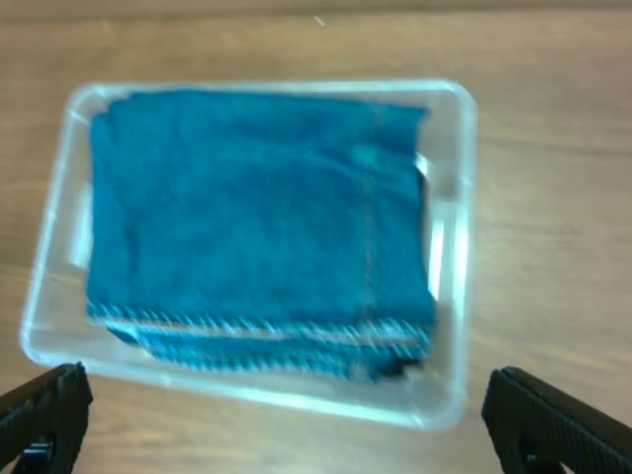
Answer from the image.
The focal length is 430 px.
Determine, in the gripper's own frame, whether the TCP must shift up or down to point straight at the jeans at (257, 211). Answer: Down.
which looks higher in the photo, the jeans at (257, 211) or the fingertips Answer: The jeans at (257, 211).
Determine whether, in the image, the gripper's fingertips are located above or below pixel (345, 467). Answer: Above.
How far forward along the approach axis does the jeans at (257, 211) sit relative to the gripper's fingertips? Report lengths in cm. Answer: 28.1 cm.
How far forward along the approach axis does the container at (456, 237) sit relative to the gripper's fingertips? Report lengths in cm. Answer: 23.4 cm.
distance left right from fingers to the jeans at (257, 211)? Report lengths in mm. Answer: Left: 27 mm.
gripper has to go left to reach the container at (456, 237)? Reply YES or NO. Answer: NO.
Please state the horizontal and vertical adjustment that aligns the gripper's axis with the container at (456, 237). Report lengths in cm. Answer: Right: 13.2 cm / down: 7.0 cm.
